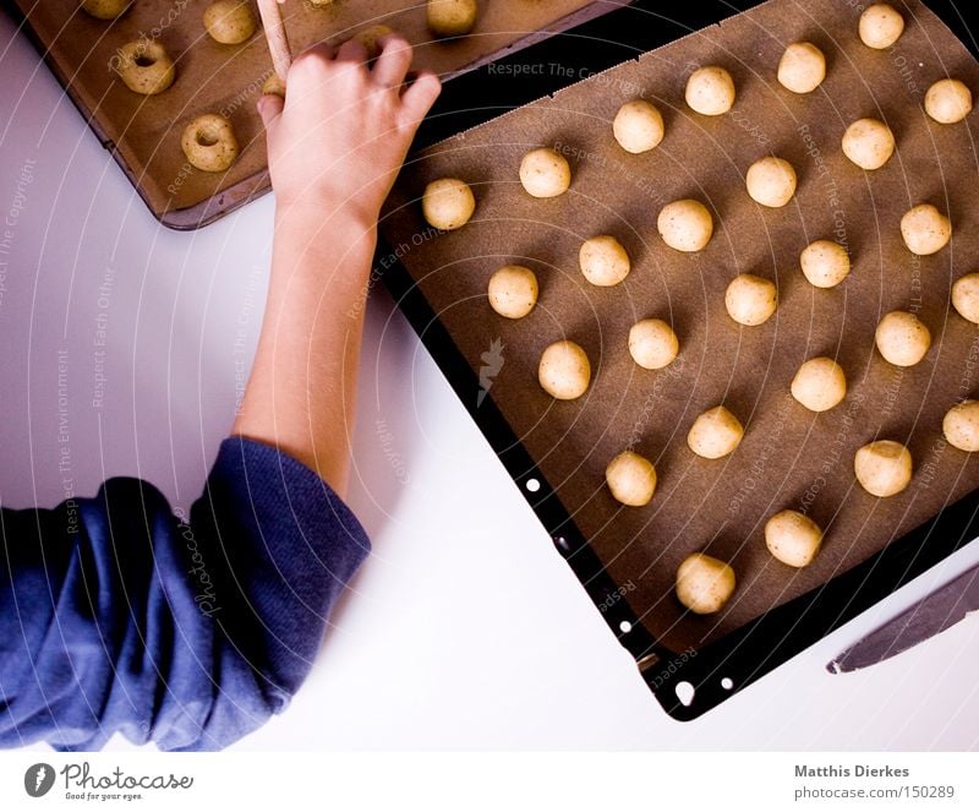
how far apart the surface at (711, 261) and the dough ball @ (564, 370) About 9.8 cm.
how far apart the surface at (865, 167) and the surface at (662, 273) About 11.8 cm.
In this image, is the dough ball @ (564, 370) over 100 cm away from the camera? No.
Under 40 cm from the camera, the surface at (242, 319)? No.
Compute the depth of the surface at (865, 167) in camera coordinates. About 68.1 cm.
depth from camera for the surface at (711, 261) About 66.9 cm.
